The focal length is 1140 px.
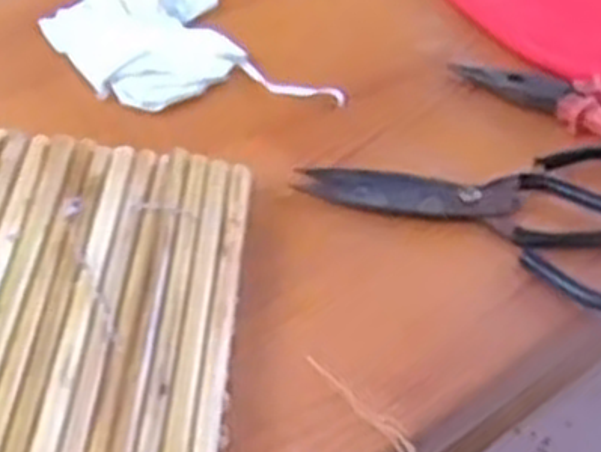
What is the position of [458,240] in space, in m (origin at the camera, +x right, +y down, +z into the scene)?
(0.075, 0.007, 0.536)

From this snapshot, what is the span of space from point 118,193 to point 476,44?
0.239 meters

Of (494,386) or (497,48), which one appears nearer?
(494,386)

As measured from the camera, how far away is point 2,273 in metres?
0.484

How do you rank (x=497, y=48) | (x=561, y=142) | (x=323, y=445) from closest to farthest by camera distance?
(x=323, y=445), (x=561, y=142), (x=497, y=48)

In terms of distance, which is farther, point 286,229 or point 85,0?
point 85,0

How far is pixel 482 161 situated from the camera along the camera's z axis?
570 mm

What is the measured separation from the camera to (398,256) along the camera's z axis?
529 mm

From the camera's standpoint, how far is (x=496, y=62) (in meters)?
0.630

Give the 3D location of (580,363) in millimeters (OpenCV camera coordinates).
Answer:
(125, 61, 502)

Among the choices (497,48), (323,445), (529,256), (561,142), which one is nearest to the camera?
(323,445)

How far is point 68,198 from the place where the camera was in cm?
51.8

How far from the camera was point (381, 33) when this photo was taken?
2.140 ft

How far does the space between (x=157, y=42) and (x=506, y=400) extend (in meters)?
0.268

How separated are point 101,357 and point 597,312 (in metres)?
0.222

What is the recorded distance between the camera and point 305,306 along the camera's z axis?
1.644 ft

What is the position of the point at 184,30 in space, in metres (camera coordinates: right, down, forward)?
(-0.063, -0.107, 0.620)

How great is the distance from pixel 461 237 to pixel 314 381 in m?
0.112

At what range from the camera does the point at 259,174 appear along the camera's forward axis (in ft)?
1.843

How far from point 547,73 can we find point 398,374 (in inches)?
8.68

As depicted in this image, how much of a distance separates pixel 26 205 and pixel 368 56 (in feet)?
0.721

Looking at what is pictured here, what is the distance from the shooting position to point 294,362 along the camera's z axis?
0.481 metres

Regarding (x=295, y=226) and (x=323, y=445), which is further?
(x=295, y=226)
